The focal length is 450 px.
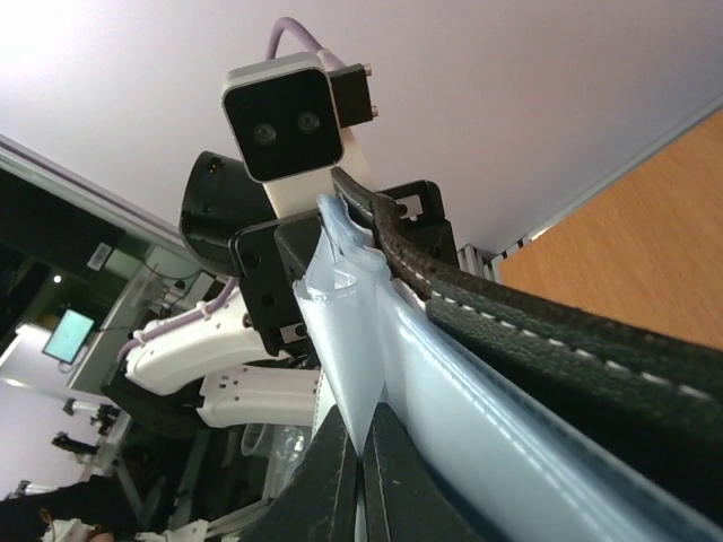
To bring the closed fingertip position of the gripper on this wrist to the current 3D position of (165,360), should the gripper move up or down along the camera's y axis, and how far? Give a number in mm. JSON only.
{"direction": "down", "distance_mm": 53}

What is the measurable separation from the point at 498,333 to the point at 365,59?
53.7 centimetres

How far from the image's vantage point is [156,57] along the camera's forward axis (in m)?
0.537

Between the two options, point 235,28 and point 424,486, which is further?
point 235,28

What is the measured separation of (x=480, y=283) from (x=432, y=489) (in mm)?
32

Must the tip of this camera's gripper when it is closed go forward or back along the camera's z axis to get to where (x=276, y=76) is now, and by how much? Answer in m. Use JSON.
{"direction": "forward", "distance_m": 0.072}

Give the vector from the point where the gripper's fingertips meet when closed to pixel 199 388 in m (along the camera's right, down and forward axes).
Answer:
(-0.169, 0.095, 0.373)

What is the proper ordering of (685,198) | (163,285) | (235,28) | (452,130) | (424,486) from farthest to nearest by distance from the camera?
(163,285)
(452,130)
(235,28)
(685,198)
(424,486)

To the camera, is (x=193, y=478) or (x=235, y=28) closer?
(x=235, y=28)

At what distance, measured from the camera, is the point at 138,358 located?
16.94 inches

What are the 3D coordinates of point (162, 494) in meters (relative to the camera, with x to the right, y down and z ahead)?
(-1.215, 1.403, 2.725)

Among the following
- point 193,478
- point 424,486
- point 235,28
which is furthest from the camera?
point 193,478

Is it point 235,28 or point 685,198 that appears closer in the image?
point 685,198

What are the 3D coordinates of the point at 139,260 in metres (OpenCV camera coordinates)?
(-0.434, -0.015, 0.878)

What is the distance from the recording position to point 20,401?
3.240 meters

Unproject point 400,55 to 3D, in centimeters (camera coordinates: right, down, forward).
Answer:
(5.1, -25.6, 53.3)

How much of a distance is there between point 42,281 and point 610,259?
4.270 m

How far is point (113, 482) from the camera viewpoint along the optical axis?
8.200 feet

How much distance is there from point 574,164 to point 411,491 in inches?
25.69

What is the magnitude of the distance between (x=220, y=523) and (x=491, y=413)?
1074mm

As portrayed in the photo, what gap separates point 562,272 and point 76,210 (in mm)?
776

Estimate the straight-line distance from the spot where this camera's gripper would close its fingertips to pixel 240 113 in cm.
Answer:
13.0

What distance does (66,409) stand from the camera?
327.3cm

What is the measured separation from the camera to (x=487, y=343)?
0.070m

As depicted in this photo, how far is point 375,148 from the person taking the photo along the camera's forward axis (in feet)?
2.042

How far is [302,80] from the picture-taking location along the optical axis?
17.1 cm

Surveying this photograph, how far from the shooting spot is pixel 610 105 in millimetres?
556
